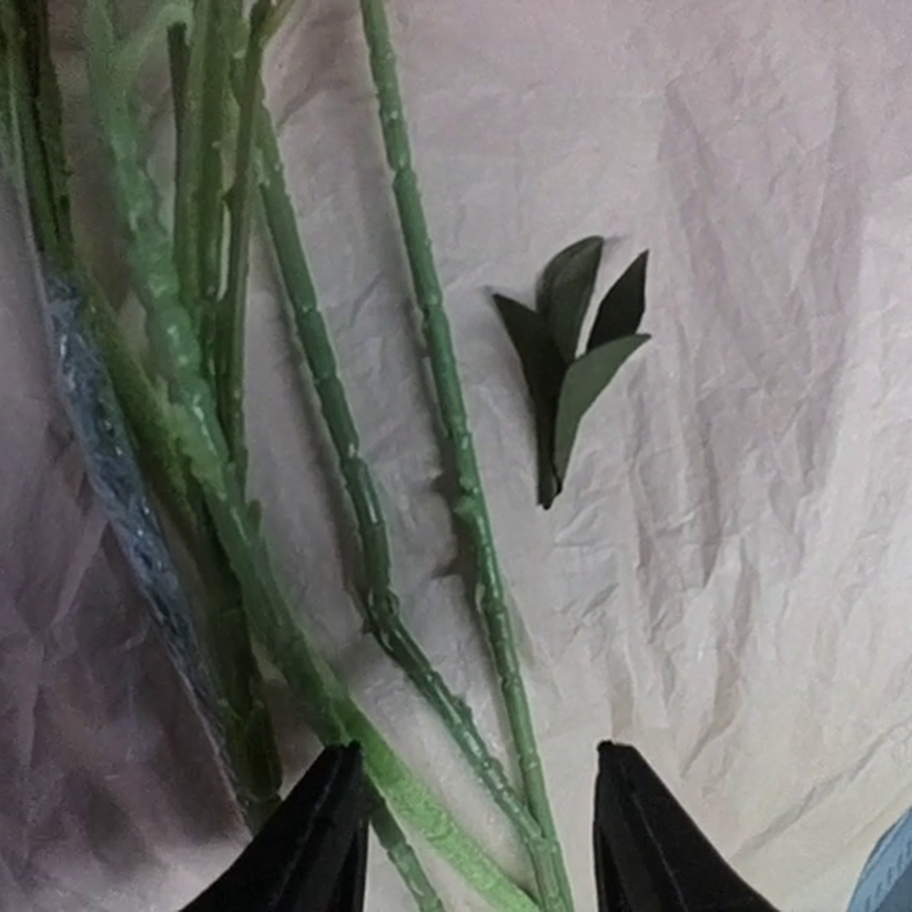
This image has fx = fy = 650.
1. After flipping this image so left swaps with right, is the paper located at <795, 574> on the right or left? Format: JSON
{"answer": "left"}
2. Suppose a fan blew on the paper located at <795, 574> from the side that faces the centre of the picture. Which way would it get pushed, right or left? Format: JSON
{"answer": "right"}
